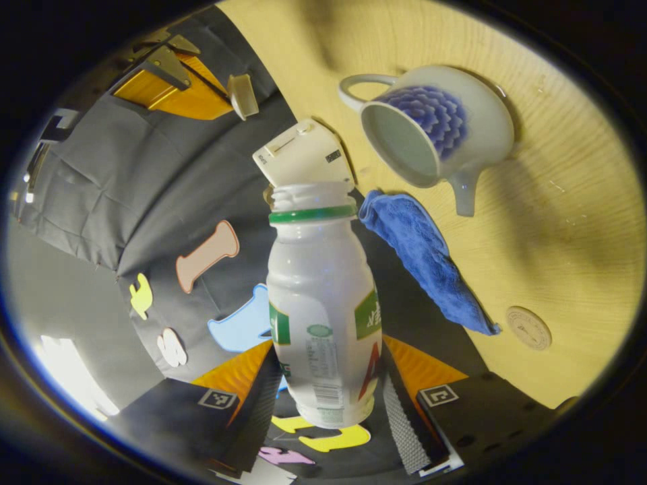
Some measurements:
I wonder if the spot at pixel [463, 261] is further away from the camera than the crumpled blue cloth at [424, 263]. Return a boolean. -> false
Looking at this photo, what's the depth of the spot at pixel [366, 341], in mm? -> 91 mm
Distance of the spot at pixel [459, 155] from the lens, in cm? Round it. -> 8 cm
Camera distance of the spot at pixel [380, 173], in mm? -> 347 mm
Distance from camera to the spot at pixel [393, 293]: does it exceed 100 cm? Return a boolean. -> false
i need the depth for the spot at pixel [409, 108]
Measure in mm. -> 70 mm
